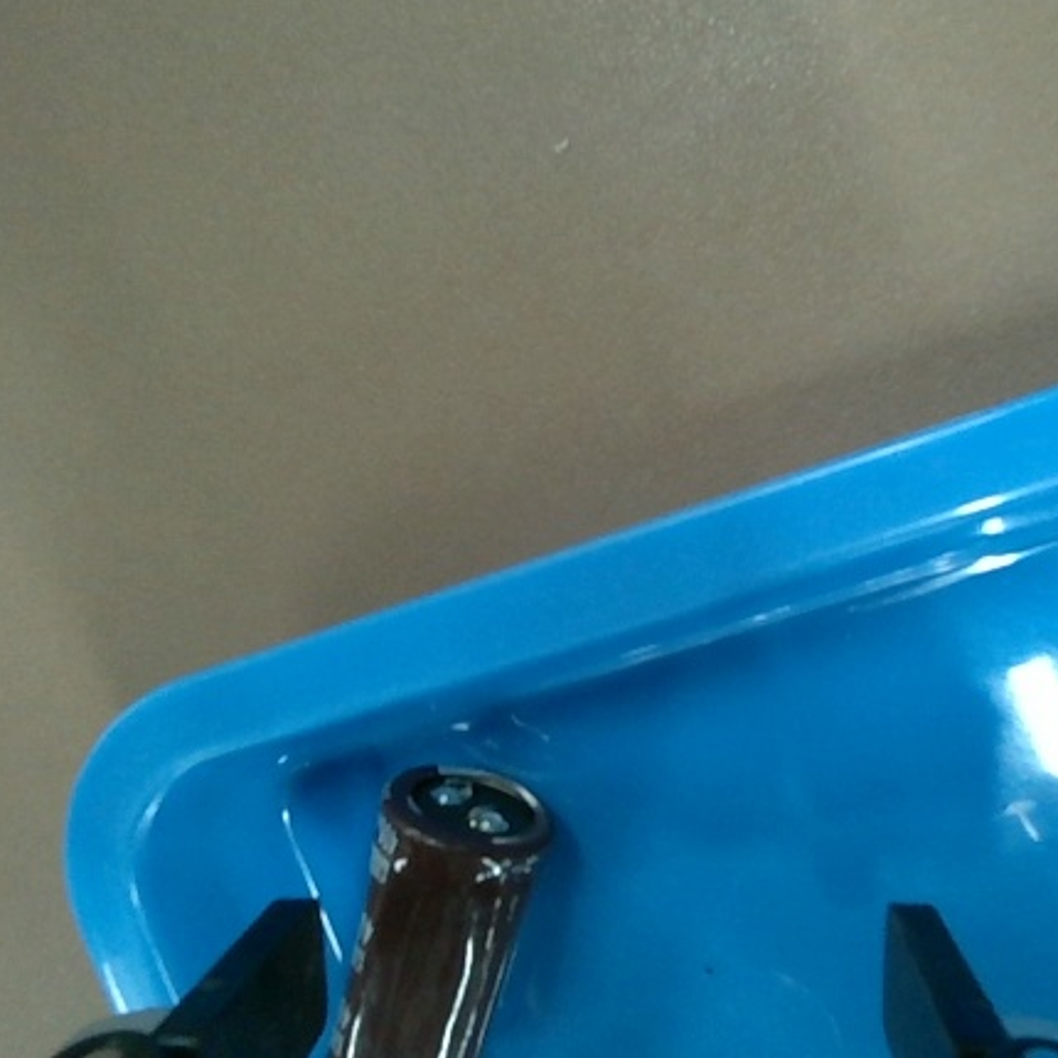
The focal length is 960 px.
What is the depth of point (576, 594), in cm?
13.6
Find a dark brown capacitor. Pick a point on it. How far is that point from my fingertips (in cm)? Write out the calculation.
Where the fingertips would meet: pixel (604, 956), depth ≈ 16.4 cm
Dark brown capacitor: pixel (429, 955), depth ≈ 15.2 cm
Ahead = object depth - fingertip depth = 15.2 - 16.4 = -1.2 cm
Right of the fingertips ≈ -2.7 cm
Down from the fingertips ≈ -0.5 cm
Total distance = sqrt(ahead^2 + right^2 + down^2) = sqrt((-1.2)^2 + (-2.7)^2 + (-0.5)^2) = 3.0 cm
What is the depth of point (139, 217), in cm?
17.0
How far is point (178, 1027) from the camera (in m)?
0.12
